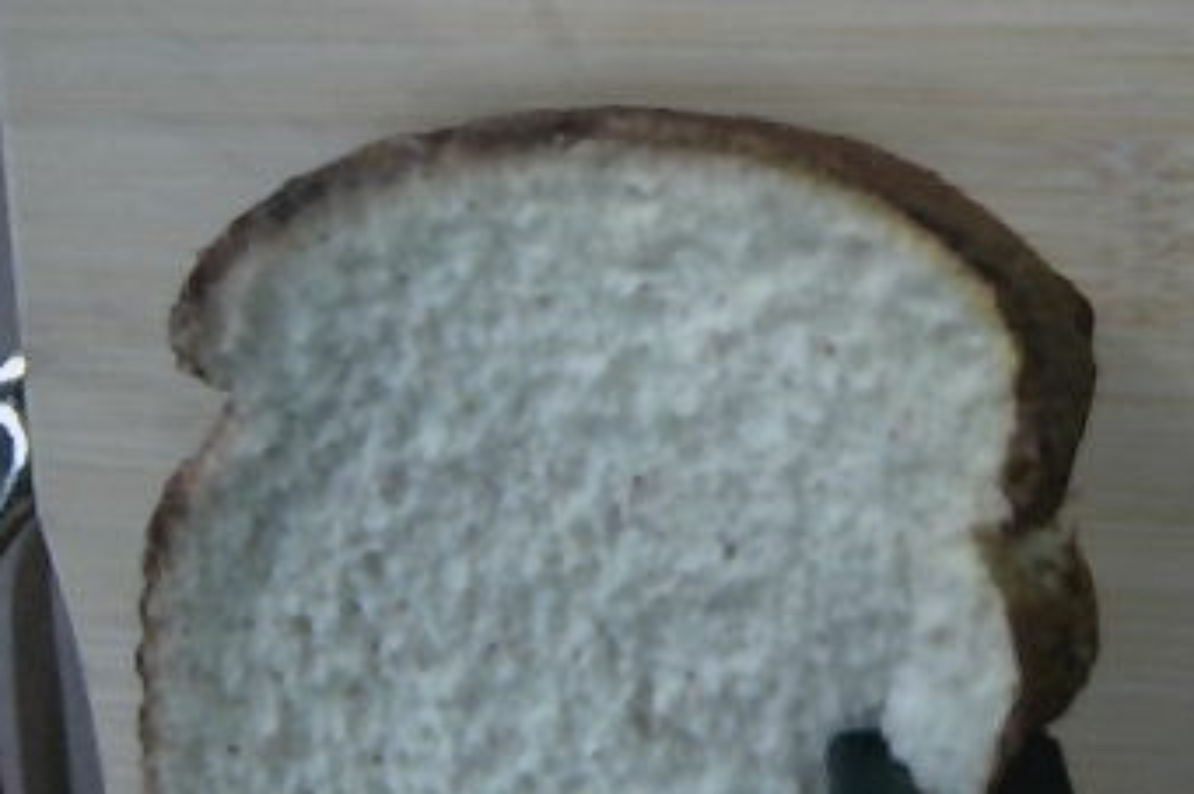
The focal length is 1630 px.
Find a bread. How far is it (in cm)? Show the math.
Location: (632, 463)
Edge pixels: (145, 603), (1090, 592)
Span in the image = sqrt((1090 - 145)^2 + (603 - 592)^2) = 945 px
True span ≈ 9.5 cm
Distance = focal length * true span / span in the image = 1630 * 9.5 / 945 = 16.4 cm
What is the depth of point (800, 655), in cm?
15.4
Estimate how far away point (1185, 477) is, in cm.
16.9
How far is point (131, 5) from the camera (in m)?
0.172
